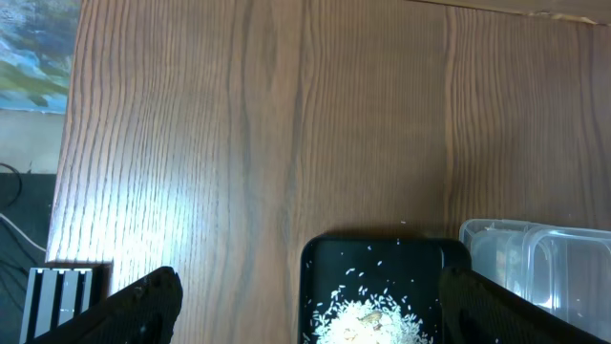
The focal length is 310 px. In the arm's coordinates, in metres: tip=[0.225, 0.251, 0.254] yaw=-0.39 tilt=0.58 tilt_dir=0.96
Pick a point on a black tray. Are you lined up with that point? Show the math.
Black tray: pixel (414, 259)
Going straight down, the gripper lands at: (274, 227)
Error right in the image ≈ 0.168 m
Error up in the image ≈ -0.038 m
Image right, in the arm's axes = (cos(yaw), sin(yaw)) = (cos(-0.39), sin(-0.39)) = (0.925, -0.380)
Image up, in the arm's axes = (-sin(yaw), cos(yaw)) = (0.380, 0.925)
Move = error right · image right + error up · image up = 0.168 · (0.925, -0.380) + (-0.038) · (0.380, 0.925) = (0.141, -0.099) m
Goal = tip + move = (0.225, 0.251) + (0.141, -0.099) = (0.366, 0.152) m
Distance to move = √(0.141² + (-0.099)²) = 0.172 m
Lined up (within 0.02 m)? 0.172 ≥ 0.02, so no
